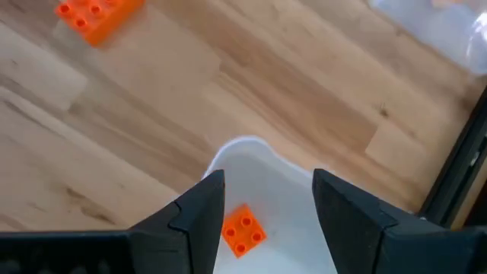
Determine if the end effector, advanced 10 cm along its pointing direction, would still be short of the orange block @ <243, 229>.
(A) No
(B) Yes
A
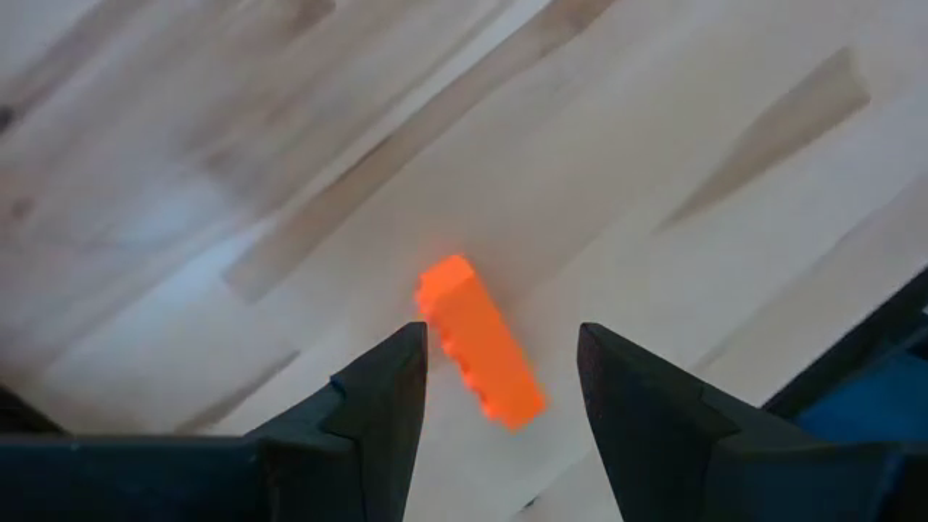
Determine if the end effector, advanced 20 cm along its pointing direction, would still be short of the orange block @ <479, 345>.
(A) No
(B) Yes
A
